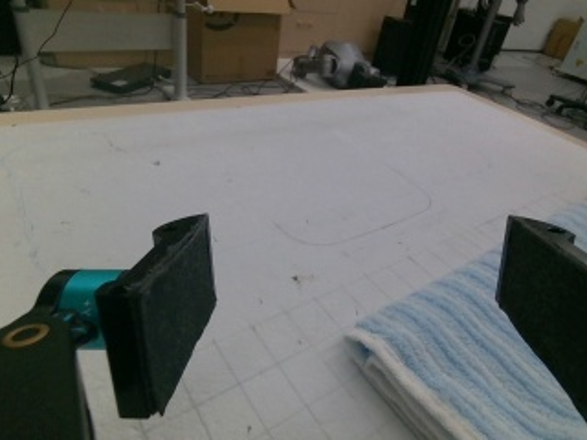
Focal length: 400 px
Depth reading at the towel near (479, 338)? Use feet. Format: JSON
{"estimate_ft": 0.7}

Need the closer of the spot at pixel (356, 219) and the spot at pixel (90, 70) to the camera. Format: JSON
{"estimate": "spot at pixel (356, 219)"}

what depth is the spot at pixel (446, 116) at
Use feet. Format: JSON
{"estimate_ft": 1.7}

Which is further into the scene, the spot at pixel (408, 215) or the spot at pixel (279, 65)? Format: JSON
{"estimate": "spot at pixel (279, 65)"}

